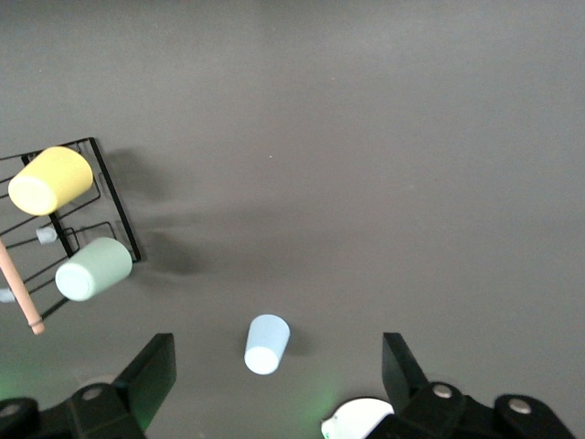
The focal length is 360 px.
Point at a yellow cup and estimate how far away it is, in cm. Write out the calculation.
Location: (59, 174)
Endpoints: (21, 209), (81, 156)
Span in the image = sqrt((81 - 21)**2 + (209 - 156)**2) = 80 px
Actual span ~ 10.8 cm
Depth = focal length * actual span / span in the image = 360 * 10.8 / 80 = 48.6 cm
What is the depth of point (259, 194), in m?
0.583
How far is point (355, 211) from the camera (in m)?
0.578
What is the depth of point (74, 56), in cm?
53.5
